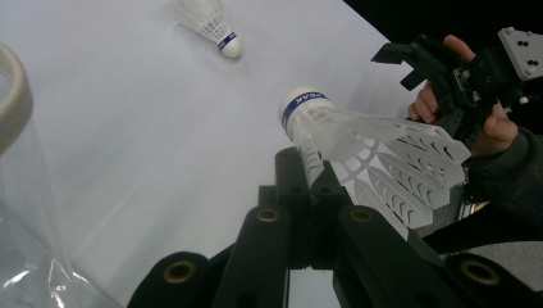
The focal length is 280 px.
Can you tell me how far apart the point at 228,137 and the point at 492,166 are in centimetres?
33.8

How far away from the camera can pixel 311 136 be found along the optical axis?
11.8 cm

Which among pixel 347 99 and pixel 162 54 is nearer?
pixel 162 54

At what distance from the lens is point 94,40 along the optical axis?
0.290 metres

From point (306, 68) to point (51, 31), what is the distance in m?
0.291

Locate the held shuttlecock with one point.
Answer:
(378,150)

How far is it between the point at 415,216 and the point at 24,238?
27.3 centimetres

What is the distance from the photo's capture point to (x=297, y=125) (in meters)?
0.132

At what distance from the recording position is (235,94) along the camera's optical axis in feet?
1.085

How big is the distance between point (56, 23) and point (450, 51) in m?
0.423

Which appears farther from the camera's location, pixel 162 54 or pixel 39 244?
pixel 162 54

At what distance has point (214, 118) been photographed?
0.309 m

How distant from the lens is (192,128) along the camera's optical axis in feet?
0.969

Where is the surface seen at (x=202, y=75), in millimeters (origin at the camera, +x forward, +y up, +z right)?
(324, 92, -80)

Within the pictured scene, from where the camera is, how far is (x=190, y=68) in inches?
12.60

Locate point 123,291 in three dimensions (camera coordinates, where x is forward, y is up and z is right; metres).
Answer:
(0.224, -0.112, -0.120)

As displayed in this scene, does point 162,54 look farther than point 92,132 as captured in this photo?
Yes

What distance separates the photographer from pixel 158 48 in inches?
12.39
